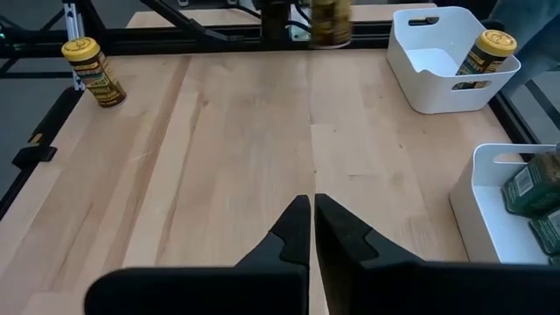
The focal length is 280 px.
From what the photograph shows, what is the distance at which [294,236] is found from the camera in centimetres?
7.1

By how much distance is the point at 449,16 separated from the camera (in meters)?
0.51

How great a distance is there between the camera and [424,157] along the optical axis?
1.350 feet

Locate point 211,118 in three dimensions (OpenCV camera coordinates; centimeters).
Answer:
(-11.7, -6.8, 47.4)

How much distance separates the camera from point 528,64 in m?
0.94

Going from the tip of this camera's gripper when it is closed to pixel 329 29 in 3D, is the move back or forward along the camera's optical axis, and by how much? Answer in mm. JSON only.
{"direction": "forward", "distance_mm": 196}

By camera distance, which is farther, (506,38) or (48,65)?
(48,65)

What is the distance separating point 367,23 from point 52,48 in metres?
0.68

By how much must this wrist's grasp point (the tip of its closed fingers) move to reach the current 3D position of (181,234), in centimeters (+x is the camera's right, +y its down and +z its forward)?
(-13.5, 7.6, 24.4)

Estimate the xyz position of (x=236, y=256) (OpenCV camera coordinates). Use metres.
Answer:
(-0.052, 0.116, 0.333)

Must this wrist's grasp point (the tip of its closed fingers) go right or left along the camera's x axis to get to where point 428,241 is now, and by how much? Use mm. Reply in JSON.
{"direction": "right", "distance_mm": 166}

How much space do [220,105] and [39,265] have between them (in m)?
0.33

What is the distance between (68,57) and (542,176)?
636 mm

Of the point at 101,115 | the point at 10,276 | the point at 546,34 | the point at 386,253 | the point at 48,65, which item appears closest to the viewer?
the point at 386,253

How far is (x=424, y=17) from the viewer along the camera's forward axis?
517 mm

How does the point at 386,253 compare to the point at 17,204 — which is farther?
the point at 17,204

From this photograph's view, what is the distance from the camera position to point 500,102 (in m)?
0.45

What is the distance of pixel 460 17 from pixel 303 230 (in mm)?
604

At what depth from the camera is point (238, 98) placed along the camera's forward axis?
50.2 cm

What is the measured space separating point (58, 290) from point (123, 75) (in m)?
0.40

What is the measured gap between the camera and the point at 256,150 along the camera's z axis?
429 mm

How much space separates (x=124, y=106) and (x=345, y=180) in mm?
400

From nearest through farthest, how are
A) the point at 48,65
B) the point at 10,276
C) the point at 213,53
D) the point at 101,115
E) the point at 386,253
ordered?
1. the point at 386,253
2. the point at 10,276
3. the point at 101,115
4. the point at 213,53
5. the point at 48,65

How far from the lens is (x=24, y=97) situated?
5.851 feet

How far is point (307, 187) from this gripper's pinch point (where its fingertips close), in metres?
0.28

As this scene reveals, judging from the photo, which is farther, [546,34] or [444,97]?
[546,34]

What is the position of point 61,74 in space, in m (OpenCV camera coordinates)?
(-1.500, -0.575, 1.912)
